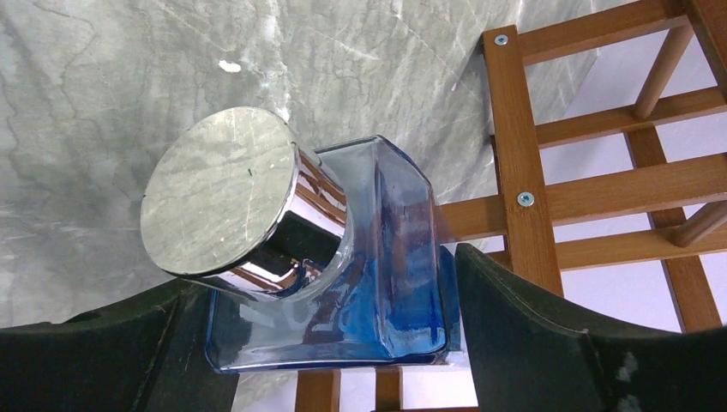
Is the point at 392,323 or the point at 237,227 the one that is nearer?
the point at 237,227

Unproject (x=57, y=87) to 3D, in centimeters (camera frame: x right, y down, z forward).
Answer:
(-8.5, -3.2, 10.0)

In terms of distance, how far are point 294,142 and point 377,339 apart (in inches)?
1.83

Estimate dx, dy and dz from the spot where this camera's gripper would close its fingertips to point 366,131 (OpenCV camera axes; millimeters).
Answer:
(4, -58, 54)

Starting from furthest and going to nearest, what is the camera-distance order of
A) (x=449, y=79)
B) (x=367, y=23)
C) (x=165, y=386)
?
1. (x=449, y=79)
2. (x=367, y=23)
3. (x=165, y=386)

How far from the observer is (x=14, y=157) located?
0.102 metres

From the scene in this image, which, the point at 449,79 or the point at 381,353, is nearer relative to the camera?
the point at 381,353

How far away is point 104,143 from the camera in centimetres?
11.6

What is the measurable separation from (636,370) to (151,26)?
0.437 feet

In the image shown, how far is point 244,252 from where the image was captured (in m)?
0.062

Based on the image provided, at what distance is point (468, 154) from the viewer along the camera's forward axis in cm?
31.4

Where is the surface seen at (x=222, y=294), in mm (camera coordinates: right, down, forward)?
(-36, 22, 90)

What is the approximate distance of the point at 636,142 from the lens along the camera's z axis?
0.282 m

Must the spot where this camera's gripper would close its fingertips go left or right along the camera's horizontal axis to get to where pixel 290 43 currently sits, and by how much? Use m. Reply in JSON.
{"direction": "left", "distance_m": 0.025}

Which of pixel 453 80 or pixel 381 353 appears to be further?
pixel 453 80

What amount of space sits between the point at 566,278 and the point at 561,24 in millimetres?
358

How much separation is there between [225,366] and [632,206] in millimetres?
177

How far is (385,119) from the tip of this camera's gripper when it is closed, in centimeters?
9.0

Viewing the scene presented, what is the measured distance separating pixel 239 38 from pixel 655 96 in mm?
273

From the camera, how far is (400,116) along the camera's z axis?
21.7 centimetres

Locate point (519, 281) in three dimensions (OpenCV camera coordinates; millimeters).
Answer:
(37, 19, 91)

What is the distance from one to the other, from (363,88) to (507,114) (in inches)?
3.11

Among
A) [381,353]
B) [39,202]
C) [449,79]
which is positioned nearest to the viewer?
[381,353]

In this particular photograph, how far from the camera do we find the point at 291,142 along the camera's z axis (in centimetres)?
6.8

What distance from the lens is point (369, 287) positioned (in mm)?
87

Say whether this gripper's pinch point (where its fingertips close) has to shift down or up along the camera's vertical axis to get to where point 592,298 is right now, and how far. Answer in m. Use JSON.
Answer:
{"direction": "down", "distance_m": 0.098}

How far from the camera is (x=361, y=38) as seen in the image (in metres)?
0.164
